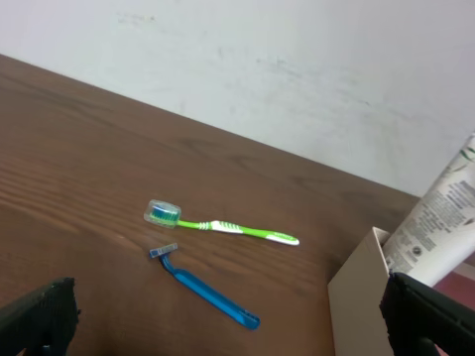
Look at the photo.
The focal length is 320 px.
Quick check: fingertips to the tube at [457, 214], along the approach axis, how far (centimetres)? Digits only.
13.3
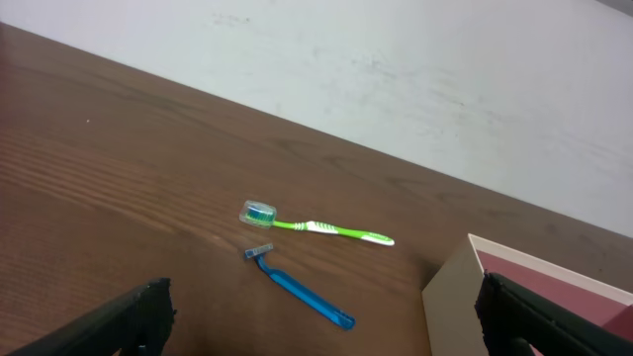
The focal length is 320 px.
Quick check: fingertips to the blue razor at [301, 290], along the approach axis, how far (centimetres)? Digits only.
14.6
